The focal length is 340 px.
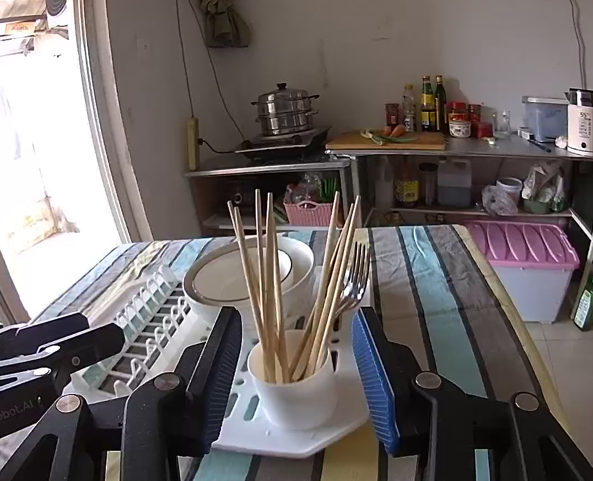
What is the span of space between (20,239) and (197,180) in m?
2.785

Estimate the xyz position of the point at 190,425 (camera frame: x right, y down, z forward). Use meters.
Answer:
(-0.026, 0.045, 0.071)

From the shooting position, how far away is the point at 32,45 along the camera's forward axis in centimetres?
199.7

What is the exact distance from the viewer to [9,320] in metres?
0.794

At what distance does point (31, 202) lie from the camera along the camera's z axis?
283.0cm

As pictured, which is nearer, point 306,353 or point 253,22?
point 306,353

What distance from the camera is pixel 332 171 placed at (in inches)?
51.08

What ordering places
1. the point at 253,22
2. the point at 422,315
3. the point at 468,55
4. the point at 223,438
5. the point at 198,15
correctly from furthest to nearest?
the point at 253,22
the point at 198,15
the point at 468,55
the point at 422,315
the point at 223,438

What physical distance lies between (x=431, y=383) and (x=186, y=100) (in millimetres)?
1559

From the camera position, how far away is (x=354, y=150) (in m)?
1.166

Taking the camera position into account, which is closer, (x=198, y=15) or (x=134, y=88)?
(x=134, y=88)

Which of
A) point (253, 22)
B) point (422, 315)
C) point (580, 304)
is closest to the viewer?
point (422, 315)

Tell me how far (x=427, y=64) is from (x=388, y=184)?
23.53 inches

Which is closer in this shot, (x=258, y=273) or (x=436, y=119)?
(x=258, y=273)

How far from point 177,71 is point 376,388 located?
5.071 ft

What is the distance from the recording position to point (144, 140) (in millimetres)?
1212

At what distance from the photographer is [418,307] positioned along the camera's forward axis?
39.6 centimetres

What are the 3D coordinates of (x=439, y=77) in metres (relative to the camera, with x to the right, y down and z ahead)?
(0.641, -0.722, 1.293)

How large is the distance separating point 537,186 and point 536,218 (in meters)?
0.154

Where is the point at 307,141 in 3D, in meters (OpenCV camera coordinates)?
(0.043, -0.378, 1.255)

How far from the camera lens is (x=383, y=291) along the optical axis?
439 millimetres

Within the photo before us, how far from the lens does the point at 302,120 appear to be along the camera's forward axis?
137.1 centimetres

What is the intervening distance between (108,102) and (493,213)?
166.2 centimetres
